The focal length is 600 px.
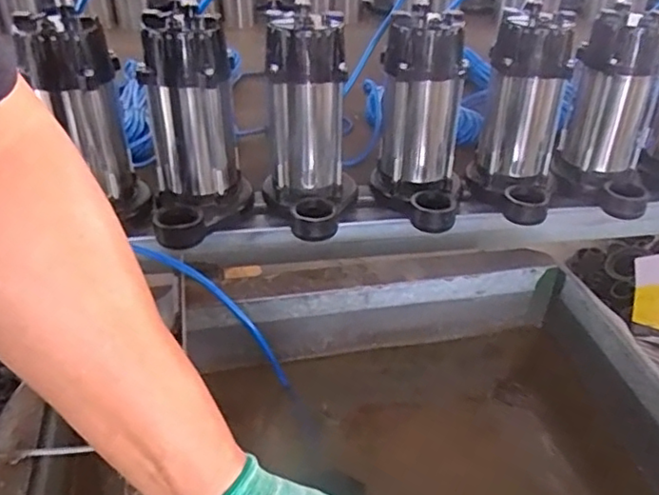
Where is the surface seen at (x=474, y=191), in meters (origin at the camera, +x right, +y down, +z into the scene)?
(0.202, -0.077, 0.815)

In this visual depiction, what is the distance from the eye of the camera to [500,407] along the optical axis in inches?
27.30

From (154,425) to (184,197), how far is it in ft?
1.390

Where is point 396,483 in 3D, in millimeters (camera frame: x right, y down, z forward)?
(73, 257, 649)

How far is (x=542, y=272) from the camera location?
0.700 meters

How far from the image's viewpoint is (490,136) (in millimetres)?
815

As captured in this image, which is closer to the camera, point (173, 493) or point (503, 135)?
point (173, 493)

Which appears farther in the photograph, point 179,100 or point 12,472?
point 179,100

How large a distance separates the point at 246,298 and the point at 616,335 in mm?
389

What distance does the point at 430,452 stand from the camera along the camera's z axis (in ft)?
2.205

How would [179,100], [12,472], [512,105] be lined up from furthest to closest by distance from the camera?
[512,105] → [179,100] → [12,472]

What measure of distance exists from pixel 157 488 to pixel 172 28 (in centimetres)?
46.4

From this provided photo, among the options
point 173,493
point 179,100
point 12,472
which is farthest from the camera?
point 179,100

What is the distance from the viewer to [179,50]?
0.637m

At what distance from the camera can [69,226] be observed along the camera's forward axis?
0.334m

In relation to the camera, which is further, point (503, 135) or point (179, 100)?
point (503, 135)

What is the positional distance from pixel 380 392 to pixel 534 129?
1.334 feet

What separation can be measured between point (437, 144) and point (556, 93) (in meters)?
0.157

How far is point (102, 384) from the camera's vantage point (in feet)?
1.120

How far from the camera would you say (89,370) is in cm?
33.9

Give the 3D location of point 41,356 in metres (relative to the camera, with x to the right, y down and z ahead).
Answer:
(-0.157, 0.060, 0.335)

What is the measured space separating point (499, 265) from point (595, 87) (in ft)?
0.920

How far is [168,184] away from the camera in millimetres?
728
